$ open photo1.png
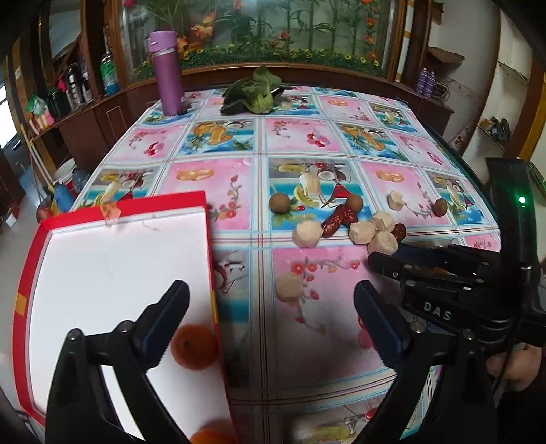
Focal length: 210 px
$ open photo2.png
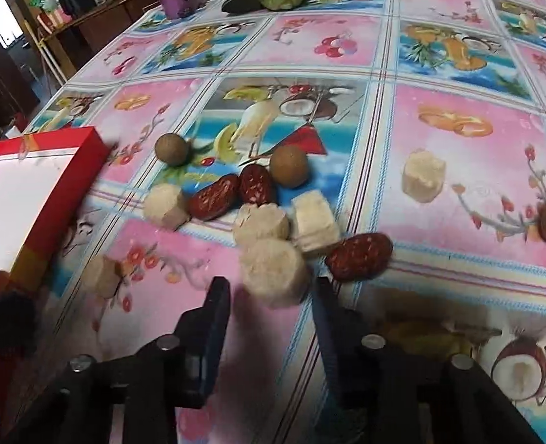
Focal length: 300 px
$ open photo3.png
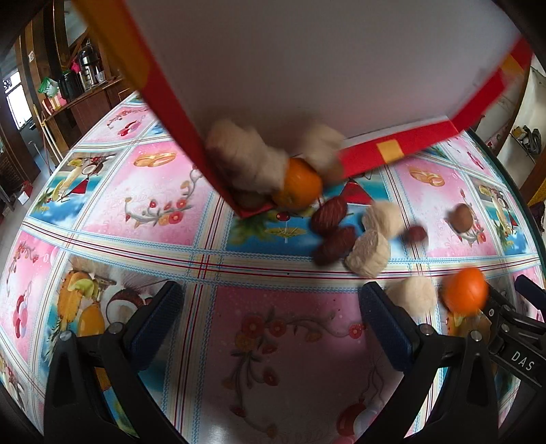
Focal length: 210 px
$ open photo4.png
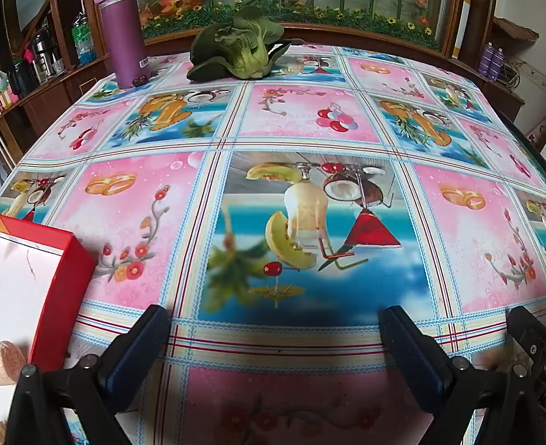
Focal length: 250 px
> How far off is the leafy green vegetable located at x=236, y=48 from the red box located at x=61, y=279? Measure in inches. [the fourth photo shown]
12
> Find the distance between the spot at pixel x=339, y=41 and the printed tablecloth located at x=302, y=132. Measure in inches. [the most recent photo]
41
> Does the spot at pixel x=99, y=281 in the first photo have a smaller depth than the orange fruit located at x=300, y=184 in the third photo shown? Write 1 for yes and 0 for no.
0
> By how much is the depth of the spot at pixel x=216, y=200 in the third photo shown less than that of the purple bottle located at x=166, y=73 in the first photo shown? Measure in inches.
7
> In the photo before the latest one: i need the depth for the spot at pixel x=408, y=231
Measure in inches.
5
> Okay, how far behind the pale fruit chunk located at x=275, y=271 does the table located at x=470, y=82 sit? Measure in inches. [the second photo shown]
3
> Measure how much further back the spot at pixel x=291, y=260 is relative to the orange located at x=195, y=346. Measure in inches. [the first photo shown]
3
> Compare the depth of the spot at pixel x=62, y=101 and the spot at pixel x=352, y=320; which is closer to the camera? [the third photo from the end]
spot at pixel x=352, y=320
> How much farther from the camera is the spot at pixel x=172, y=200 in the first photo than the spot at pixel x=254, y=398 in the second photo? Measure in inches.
4
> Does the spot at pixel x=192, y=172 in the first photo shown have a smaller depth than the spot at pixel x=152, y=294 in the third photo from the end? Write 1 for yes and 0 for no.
0
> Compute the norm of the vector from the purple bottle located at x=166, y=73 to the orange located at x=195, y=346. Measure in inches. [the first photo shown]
20
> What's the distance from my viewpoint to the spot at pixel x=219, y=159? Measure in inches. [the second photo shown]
7
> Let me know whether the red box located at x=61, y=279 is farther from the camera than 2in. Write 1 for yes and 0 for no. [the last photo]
1
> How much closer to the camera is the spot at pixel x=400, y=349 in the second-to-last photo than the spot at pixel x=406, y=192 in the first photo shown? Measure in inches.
8
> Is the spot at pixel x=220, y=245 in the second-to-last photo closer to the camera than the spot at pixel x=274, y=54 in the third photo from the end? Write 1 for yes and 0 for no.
1
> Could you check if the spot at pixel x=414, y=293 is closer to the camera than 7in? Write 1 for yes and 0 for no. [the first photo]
1
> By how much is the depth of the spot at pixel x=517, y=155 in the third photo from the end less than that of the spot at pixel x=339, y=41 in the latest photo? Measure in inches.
29
